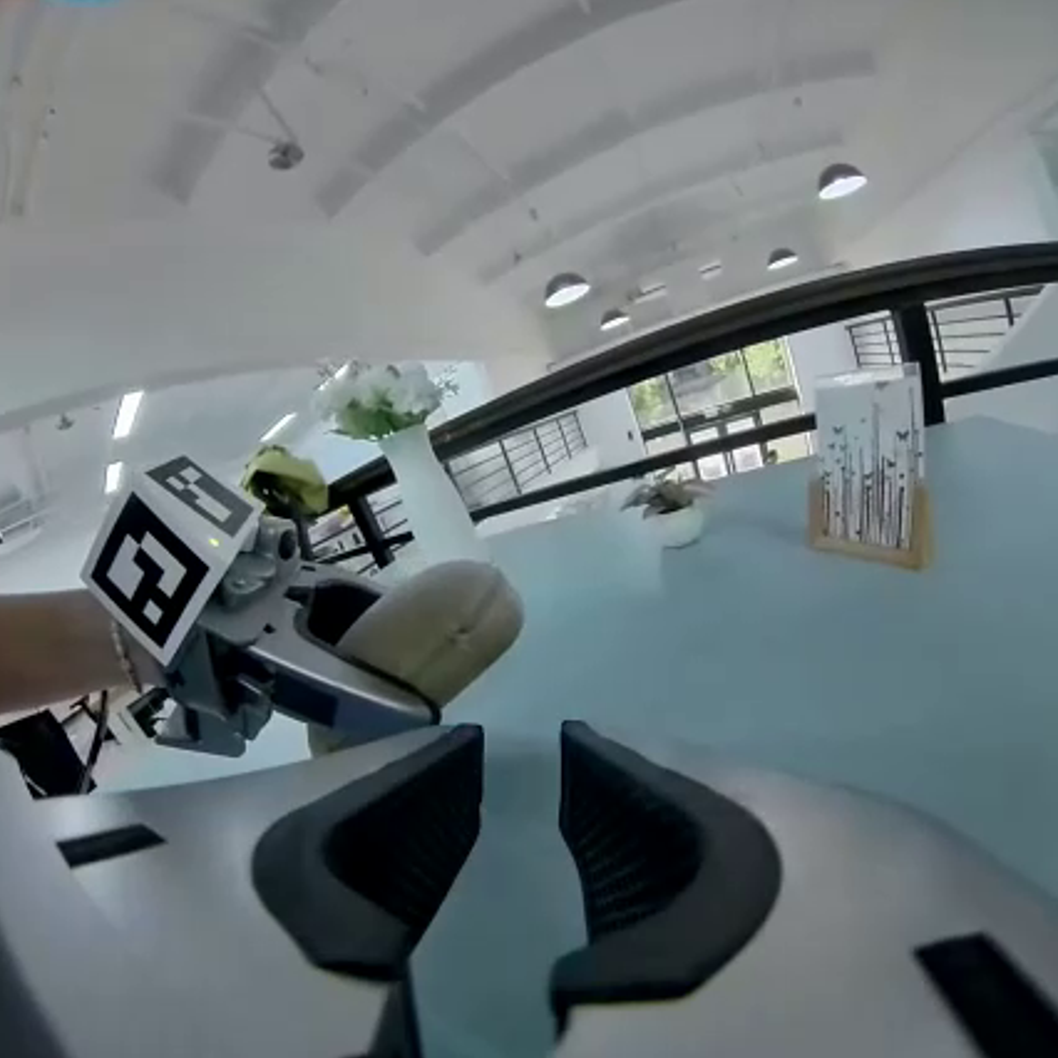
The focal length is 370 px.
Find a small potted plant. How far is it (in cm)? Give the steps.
Position in the image: (671, 515)
Edge pixels: (649, 482), (700, 533)
Apparent size = √((700 − 649)² + (533 − 482)²) = 72 px
True size ≈ 7.8 cm
Distance = focal length × true size ÷ apparent size = 370 × 7.8 ÷ 72 = 40.1 cm
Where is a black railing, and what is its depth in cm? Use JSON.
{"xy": [721, 334], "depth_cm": 56.0}
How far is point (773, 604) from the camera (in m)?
0.25
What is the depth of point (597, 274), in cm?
488.6
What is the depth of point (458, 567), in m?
0.19
